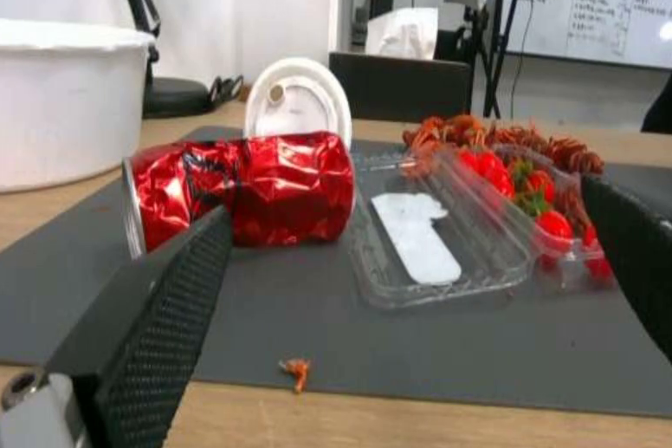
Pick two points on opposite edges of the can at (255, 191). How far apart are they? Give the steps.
Actual size ~ 12.8 cm
Endpoints: (125, 202), (353, 183)
Size in the image = sqrt((353 - 125)**2 + (202 - 183)**2) = 229 px
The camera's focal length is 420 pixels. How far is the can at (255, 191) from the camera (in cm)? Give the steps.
Distance = focal length * actual size / size in the image = 420 * 12.8 / 229 = 23.5 cm
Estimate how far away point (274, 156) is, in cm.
25.2
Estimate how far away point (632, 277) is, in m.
0.094
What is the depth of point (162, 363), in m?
0.083
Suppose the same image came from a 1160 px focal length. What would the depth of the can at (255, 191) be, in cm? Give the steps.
Distance = focal length * actual size / size in the image = 1160 * 12.8 / 229 = 64.8 cm
